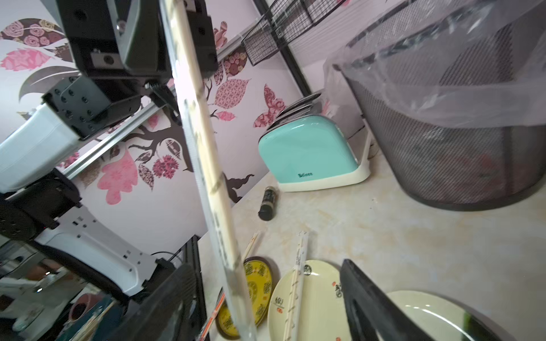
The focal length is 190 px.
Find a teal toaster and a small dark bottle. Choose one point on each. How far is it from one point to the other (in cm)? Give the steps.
Teal toaster: at (304, 148), depth ≈ 46.2 cm
Small dark bottle: at (266, 213), depth ≈ 55.2 cm
Difference across the image ≈ 19.3 cm
Depth difference = 55.2 − 46.2 = 9.0 cm
Total distance = √(difference across the image² + depth difference²) = √(19.3² + 9.0²) = 21.3 cm
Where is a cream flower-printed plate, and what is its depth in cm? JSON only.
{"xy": [323, 316], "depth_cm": 30.2}
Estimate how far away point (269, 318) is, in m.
0.34
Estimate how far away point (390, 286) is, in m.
0.28
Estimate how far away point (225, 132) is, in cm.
76.3
